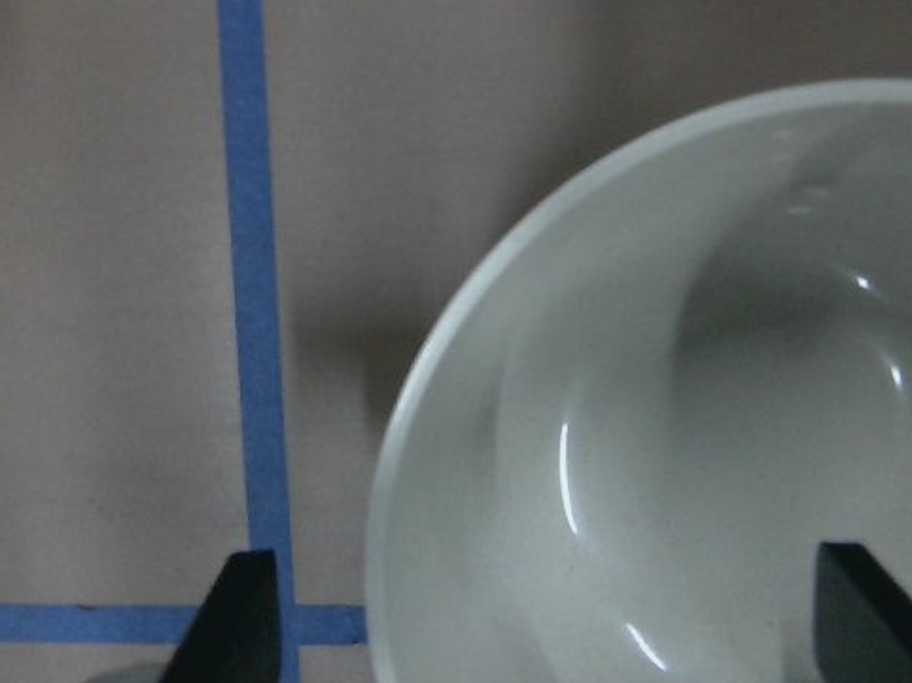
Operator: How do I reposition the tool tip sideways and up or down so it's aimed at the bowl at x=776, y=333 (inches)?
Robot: right 2.2 in, up 1.4 in
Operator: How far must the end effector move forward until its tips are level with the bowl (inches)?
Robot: 1.6 in
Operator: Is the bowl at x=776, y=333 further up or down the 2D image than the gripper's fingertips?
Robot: up
